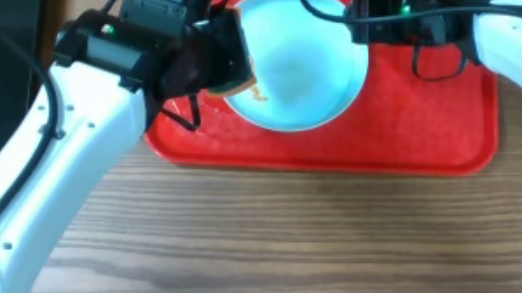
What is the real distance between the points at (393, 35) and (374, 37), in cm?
2.2
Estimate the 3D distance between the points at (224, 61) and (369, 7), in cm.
16.9
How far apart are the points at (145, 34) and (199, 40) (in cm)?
11.8
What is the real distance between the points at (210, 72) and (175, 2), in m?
0.120
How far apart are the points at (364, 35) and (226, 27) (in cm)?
16.2
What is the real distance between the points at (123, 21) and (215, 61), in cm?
15.4
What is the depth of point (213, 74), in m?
0.718
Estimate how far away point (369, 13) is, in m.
0.800
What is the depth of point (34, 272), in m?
0.463
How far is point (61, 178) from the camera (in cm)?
47.2
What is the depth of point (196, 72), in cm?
65.9
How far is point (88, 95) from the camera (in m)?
0.511
